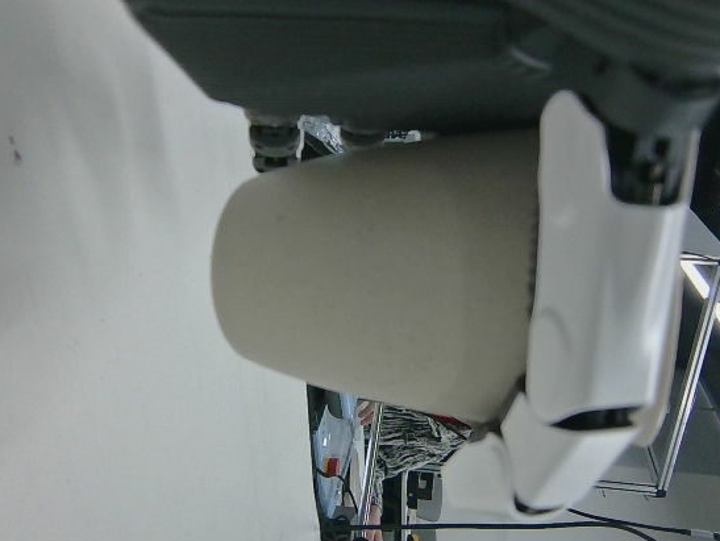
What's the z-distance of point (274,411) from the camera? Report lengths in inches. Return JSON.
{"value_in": 21.0}
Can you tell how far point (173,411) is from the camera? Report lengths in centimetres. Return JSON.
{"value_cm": 35.1}
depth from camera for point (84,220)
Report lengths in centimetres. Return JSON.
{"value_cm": 26.3}
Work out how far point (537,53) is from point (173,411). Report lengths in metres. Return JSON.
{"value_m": 0.326}
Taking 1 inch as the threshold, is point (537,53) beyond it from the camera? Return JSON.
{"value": true}
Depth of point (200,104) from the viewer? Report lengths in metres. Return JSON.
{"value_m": 0.363}
